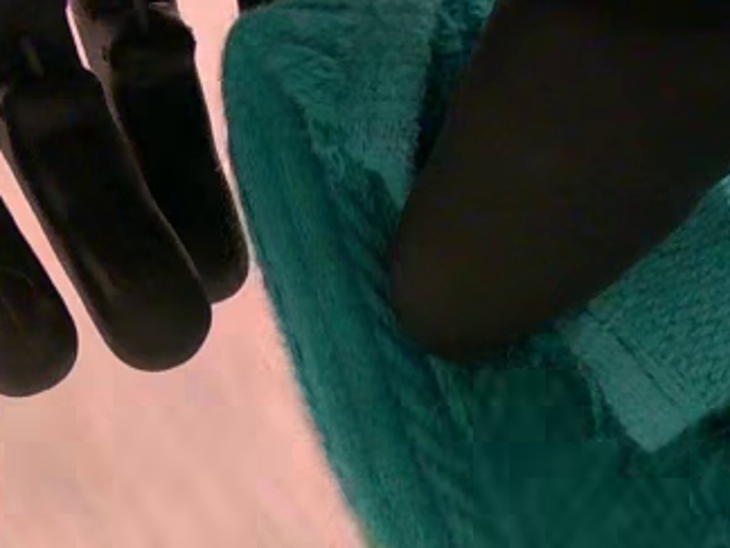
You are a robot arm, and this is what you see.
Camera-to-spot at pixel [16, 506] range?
About 472 mm.
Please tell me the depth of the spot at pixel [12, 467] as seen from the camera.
About 478 mm.
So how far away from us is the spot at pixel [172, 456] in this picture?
About 494 mm.
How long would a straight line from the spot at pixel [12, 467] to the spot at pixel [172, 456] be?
About 92 mm.
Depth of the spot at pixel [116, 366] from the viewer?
About 505 mm.
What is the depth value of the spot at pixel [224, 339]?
About 521 mm.
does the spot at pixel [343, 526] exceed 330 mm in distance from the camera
Yes.
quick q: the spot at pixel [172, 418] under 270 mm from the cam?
No.
